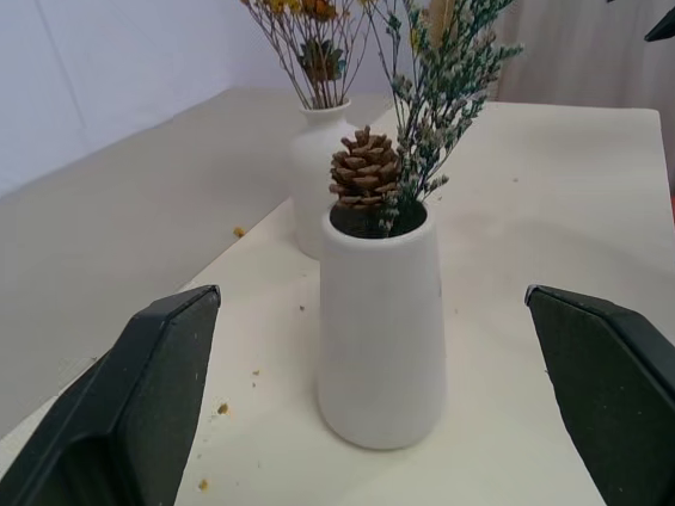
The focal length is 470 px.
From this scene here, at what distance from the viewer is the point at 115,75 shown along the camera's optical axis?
775 millimetres

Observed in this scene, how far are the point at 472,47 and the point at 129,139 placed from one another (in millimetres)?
762

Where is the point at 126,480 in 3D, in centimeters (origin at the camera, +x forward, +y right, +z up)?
(6.1, -2.8, -3.0)

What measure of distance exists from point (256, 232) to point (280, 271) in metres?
0.08

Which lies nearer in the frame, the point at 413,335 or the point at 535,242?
the point at 413,335

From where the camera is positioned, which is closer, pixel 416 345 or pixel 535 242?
pixel 416 345

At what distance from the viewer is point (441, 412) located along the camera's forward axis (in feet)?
0.97

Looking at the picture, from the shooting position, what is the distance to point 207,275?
1.482 ft

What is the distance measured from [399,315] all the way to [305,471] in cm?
11.5

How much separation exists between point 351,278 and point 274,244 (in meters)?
0.27

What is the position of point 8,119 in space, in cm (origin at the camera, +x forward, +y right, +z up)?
(63.8, -45.5, 18.5)

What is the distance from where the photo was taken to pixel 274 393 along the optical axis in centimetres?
32.3

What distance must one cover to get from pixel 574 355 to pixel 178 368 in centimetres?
7.0

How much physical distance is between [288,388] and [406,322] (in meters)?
0.12

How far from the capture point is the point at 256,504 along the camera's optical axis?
25.9cm

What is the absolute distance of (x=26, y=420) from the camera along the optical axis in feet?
1.04

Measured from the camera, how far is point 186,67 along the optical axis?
2.987 feet

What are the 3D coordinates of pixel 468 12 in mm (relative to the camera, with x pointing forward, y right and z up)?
(189, 52, 95)

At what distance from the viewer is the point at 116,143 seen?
803 millimetres

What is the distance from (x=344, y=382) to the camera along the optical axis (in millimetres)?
260

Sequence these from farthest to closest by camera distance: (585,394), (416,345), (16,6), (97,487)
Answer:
(16,6) → (416,345) → (585,394) → (97,487)

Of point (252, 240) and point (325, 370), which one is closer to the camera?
point (325, 370)

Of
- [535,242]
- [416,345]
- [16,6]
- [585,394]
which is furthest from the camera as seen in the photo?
[16,6]
